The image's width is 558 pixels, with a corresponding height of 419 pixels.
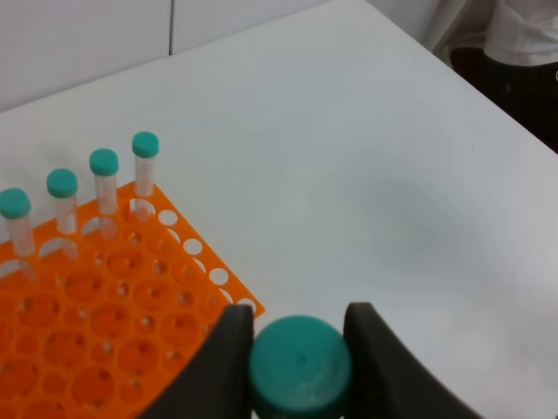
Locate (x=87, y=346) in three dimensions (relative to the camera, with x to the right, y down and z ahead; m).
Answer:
(-0.142, 0.098, 0.388)

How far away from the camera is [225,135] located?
0.579 metres

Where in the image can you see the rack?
(96, 323)

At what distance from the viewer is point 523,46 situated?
0.919 metres

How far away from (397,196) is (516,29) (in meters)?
0.521

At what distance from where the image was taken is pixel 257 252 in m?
0.496

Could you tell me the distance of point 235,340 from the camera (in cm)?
10.2

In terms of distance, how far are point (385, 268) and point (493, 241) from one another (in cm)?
13.3

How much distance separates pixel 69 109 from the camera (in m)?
0.551

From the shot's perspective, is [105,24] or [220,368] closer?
[220,368]

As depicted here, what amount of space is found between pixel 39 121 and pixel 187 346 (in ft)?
0.933

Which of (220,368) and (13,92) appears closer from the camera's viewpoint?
(220,368)

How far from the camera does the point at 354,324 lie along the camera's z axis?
0.109 meters

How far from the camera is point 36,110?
54.1 centimetres

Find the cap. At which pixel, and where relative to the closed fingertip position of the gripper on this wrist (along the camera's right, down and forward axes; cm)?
(301,366), offset (0.0, 0.0, -2.1)

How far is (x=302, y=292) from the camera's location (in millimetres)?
485

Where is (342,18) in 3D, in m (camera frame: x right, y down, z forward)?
(0.084, -0.275, 0.763)

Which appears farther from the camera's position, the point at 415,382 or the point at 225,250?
the point at 225,250

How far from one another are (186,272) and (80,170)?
153 millimetres
